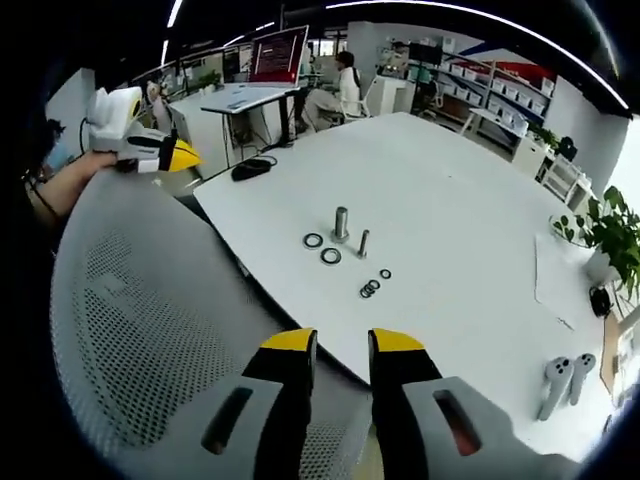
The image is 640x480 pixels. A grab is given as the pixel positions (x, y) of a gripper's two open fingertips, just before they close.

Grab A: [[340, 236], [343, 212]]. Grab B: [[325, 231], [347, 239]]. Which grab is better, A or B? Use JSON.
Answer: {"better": "A", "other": "misses"}

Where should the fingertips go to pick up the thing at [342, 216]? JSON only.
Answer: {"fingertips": [[326, 230], [355, 218]]}

